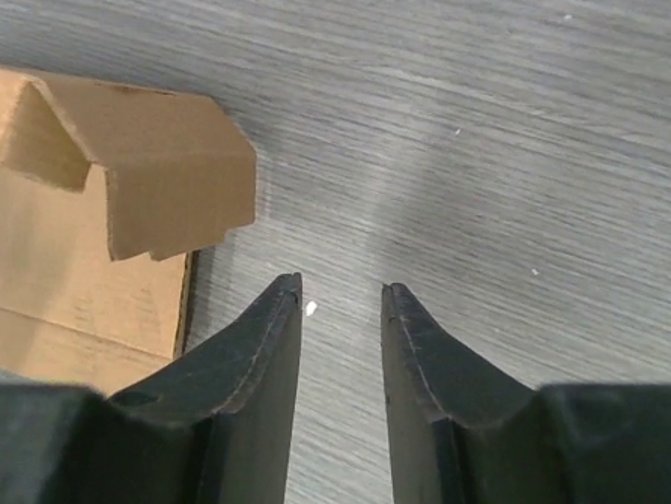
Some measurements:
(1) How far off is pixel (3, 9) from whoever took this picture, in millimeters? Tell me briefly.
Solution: The camera sees pixel (3, 9) at a depth of 250 millimeters.
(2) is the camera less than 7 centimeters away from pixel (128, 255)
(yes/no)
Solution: No.
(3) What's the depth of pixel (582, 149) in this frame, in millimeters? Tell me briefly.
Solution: The distance between the lens and pixel (582, 149) is 184 millimeters.
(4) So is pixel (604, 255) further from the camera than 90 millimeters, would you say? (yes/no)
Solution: Yes.
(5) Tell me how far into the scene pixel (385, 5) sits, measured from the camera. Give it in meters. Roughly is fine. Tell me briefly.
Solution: From the viewpoint of this photo, pixel (385, 5) is 0.20 meters away.
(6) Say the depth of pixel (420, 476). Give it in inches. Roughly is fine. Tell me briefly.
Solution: The estimated depth of pixel (420, 476) from the camera is 3 inches.
